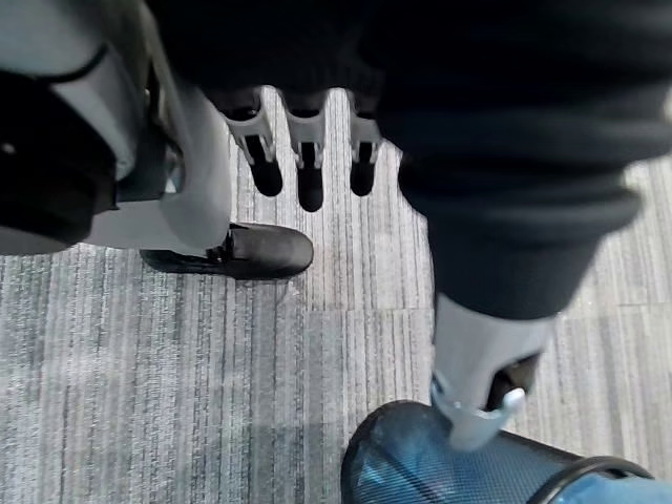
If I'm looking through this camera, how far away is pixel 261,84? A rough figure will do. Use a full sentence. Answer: The camera is separated from pixel 261,84 by 7 centimeters.
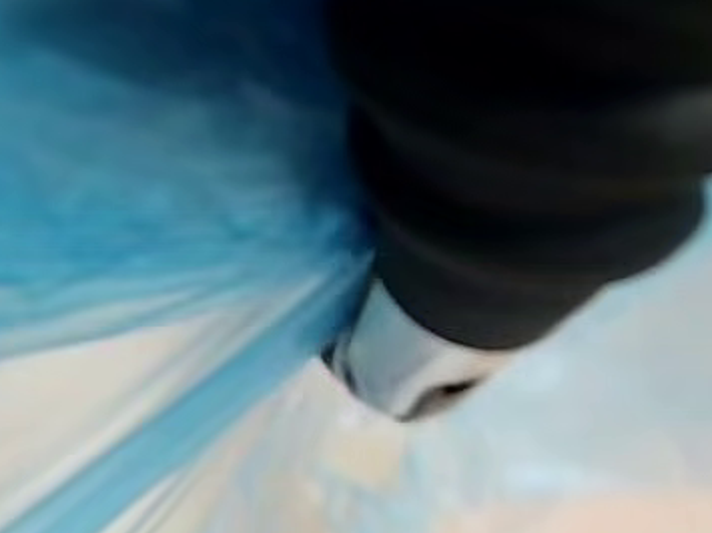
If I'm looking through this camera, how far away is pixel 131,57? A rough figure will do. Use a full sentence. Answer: The camera is separated from pixel 131,57 by 8 centimeters.
